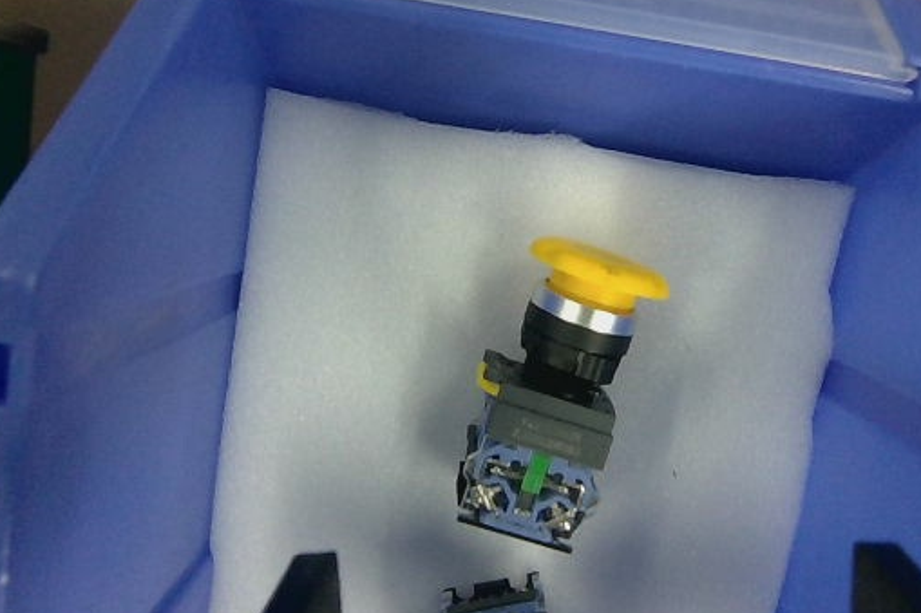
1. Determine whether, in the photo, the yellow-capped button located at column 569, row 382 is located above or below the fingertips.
above
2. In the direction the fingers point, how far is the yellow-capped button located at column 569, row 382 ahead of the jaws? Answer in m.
0.059 m
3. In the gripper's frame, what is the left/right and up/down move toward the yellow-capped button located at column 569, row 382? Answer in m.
left by 0.002 m and up by 0.021 m
